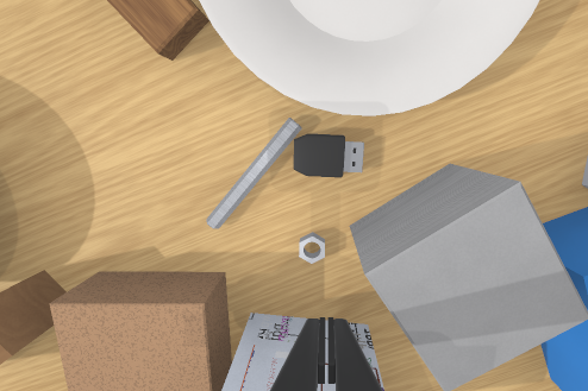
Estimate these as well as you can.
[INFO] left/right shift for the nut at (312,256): 0.7 cm to the left.
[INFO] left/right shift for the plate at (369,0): 1.8 cm to the right.
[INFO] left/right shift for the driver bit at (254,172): 3.4 cm to the left.
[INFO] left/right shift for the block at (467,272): 4.7 cm to the right.
